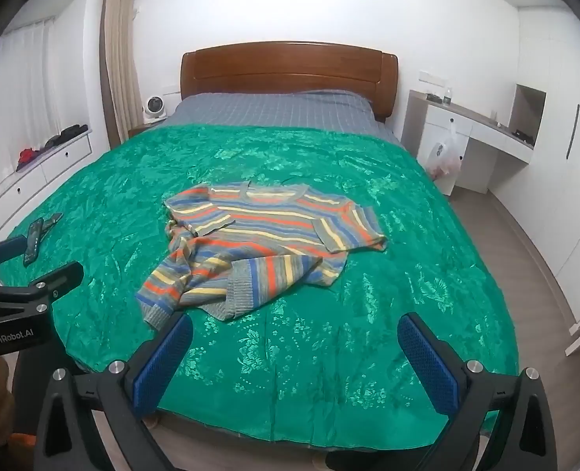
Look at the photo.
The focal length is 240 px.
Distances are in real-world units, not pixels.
Q1. I'm wondering how far the point at (369, 209) is from the point at (438, 315). A rough figure will do.
A1. 27 centimetres.

Q2. What depth would a depth sensor at the camera report for the point at (407, 104)? A rough figure will do.
A2. 158 centimetres.

Q3. What is the distance between the camera and the point at (140, 343)? A rough figure will do.
A3. 27 centimetres.

Q4. I need to know if the point at (380, 349) is closer than 10 centimetres to the camera.
A4. No.

Q5. I need to know: is the point at (438, 315) over 70 centimetres from the camera?
A5. No.

